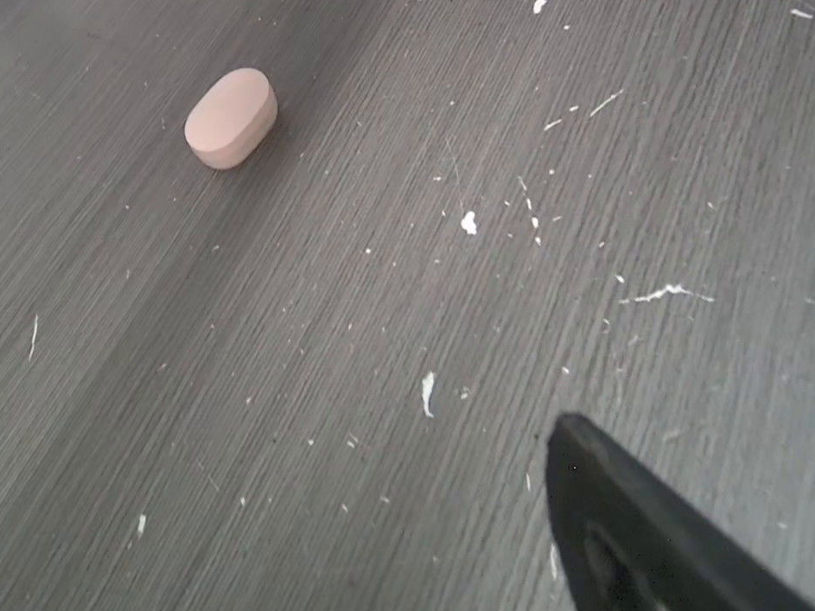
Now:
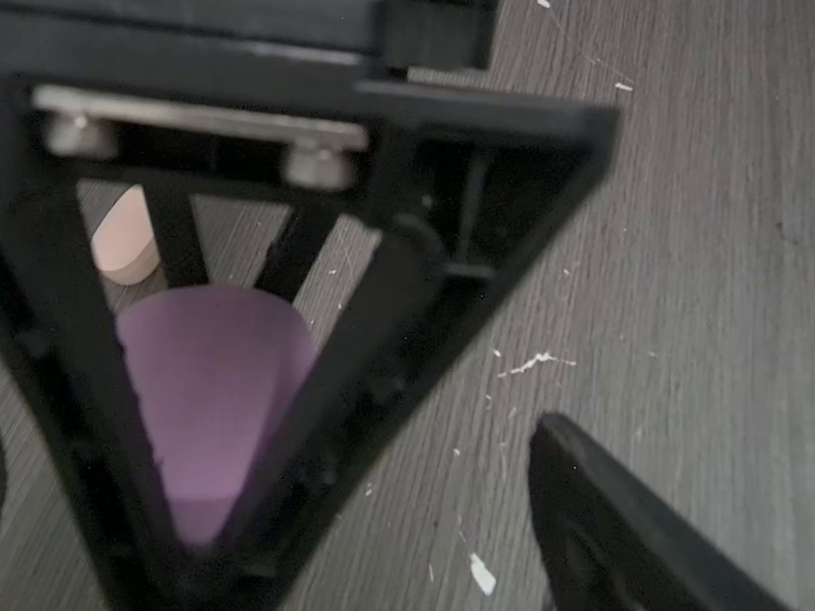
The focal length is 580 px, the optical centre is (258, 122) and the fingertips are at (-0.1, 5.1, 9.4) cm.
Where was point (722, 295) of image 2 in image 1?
out of view
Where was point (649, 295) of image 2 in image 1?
[811, 240]
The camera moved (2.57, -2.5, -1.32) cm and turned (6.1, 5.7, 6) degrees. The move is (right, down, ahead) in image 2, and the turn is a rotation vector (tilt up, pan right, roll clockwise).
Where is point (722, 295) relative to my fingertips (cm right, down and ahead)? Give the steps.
In image 1: out of view, so can't triangulate
Estimated depth ≈ 24.7 cm
Right of the camera ≈ 19.7 cm
Down from the camera ≈ 6.9 cm
From the fingertips = (right, down, depth) - fingertips = (19.7, 6.9, 24.7) - (-0.1, 5.1, 9.4) = (19.8, 1.8, 15.3) cm
If I closed now, would that point be between the fingertips? no
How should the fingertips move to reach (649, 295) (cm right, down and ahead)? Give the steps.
In image 1: (811, 240)
Lens distortion: small
Without the rotation = (811, 240) rotated by (-6.1, -5.7, -6) degrees = (732, 240)
Shift in x = 732 - 649 = 83 px
Pixels from centre = 732 - 258 = 474 px
Depth = (focal length × move right - pixels from centre × move ahead) / shift = (580 × 2.57 - 474 × (-1.32)) / 83 = (1490.6 - (-625.68)) / 83 = 2116.28 / 83 = 25.5 cm
Right of the camera ≈ 17.1 cm
Down from the camera ≈ 7.2 cm
From the fingertips = (right, down, depth) - fingertips = (17.1, 7.2, 25.5) - (-0.1, 5.1, 9.4) = (17.2, 2.1, 16.1) cm
If I closed now, would that point be between the fingertips? no
